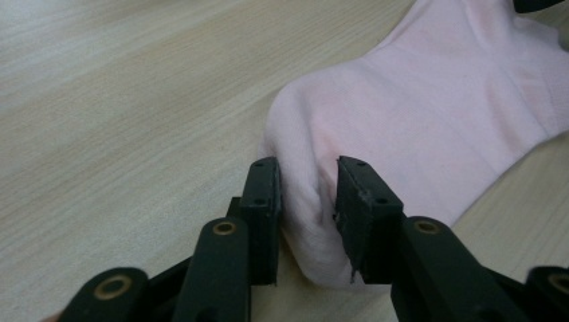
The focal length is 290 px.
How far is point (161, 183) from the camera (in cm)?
10.9
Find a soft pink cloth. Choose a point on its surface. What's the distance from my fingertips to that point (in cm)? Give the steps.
Where the fingertips would meet: at (309, 180), depth ≈ 11.4 cm
Soft pink cloth: at (438, 109), depth ≈ 12.9 cm
Forward = object depth - fingertip depth = 12.9 - 11.4 = 1.5 cm
Right of the fingertips ≈ 5.9 cm
Down from the fingertips ≈ -3.1 cm
Straight-line distance = √(forward² + right² + down²) = √(1.5² + 5.9² + (-3.1)²) = 6.8 cm
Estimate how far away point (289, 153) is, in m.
0.095
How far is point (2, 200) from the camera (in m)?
0.098
